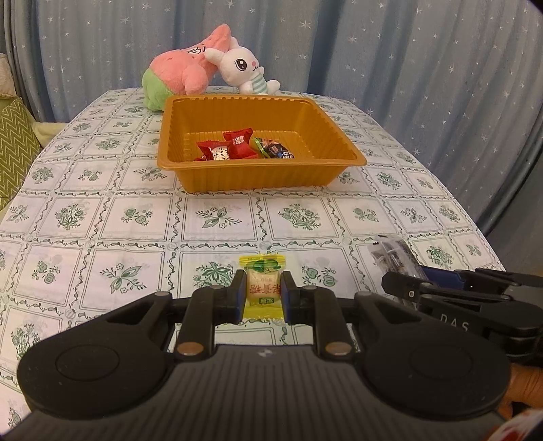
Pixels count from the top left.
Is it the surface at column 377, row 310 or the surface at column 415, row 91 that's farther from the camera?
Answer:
The surface at column 415, row 91
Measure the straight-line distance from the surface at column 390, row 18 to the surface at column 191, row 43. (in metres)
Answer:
0.703 m
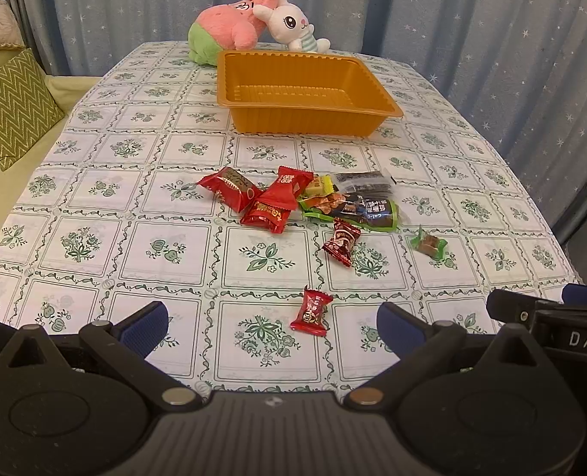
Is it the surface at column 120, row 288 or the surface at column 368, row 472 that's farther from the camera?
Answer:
The surface at column 120, row 288
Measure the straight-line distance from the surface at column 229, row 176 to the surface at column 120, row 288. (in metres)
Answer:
0.164 m
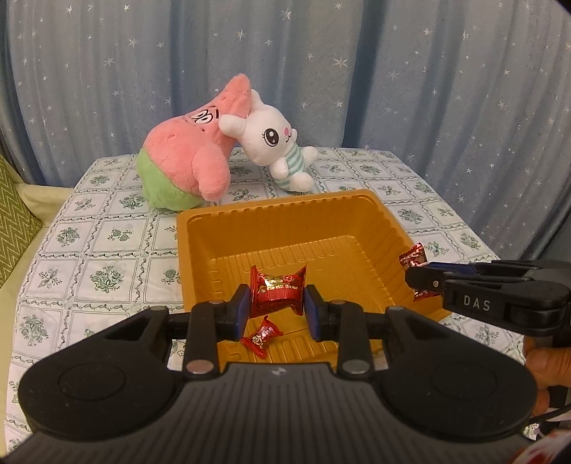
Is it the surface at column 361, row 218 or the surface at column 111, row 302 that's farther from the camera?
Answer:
The surface at column 361, row 218
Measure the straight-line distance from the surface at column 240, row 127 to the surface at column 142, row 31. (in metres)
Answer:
0.503 m
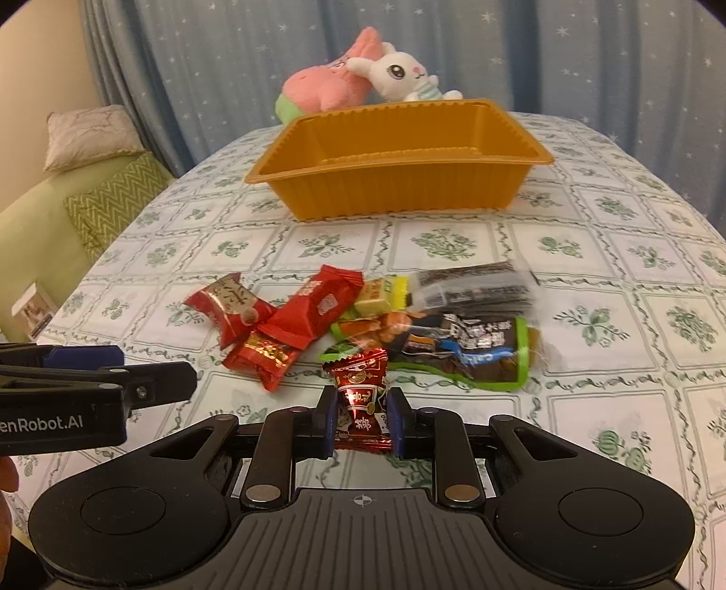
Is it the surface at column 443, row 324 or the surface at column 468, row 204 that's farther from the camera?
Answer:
The surface at column 468, row 204
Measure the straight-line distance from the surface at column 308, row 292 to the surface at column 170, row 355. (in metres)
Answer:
0.119 m
